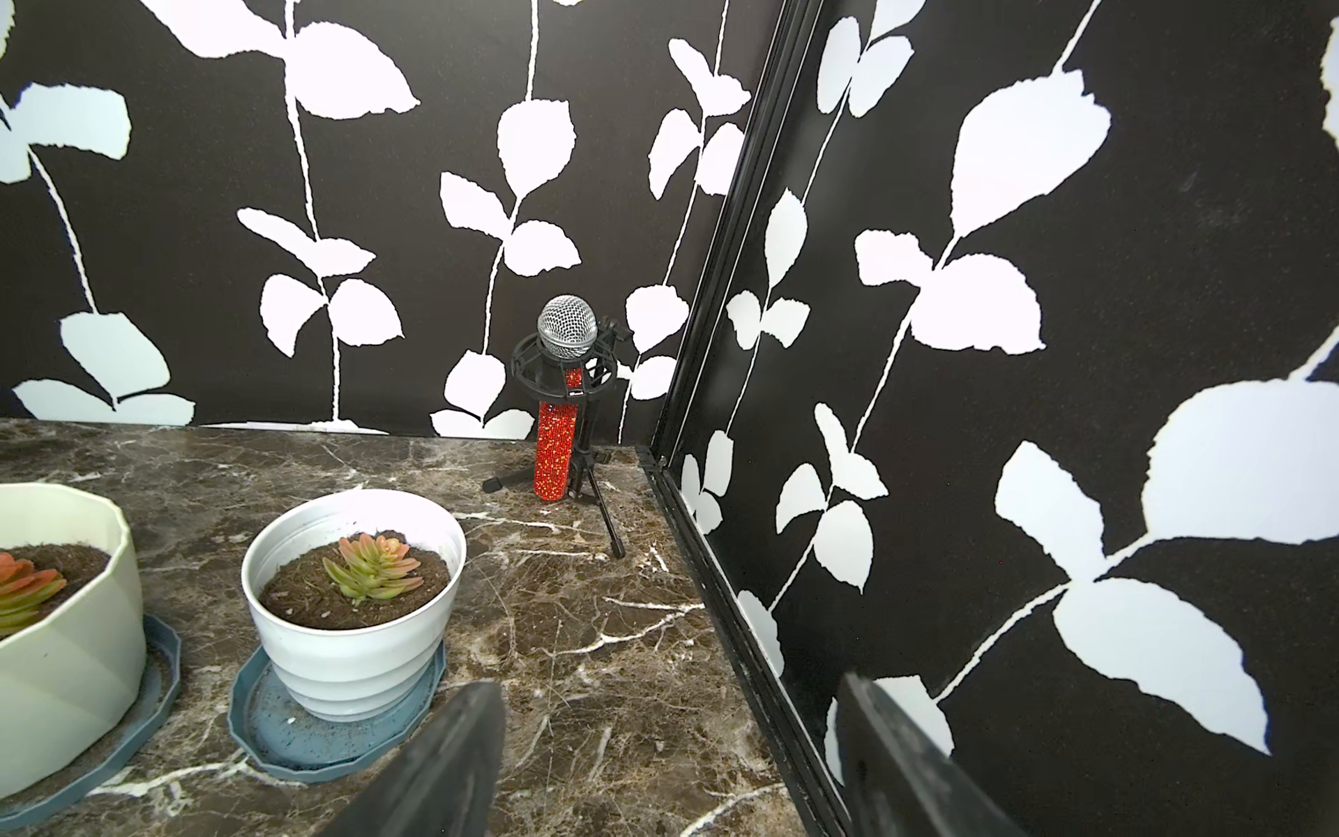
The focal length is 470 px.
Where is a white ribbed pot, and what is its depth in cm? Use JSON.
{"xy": [346, 672], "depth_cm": 29.3}
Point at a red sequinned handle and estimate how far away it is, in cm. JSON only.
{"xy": [555, 448], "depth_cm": 49.7}
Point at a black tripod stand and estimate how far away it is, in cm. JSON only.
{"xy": [537, 370], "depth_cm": 42.5}
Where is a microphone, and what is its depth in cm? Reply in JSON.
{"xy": [565, 326], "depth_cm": 40.5}
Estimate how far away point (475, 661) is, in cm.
41.0
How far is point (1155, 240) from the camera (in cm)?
27.1
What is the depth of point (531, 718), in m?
0.385
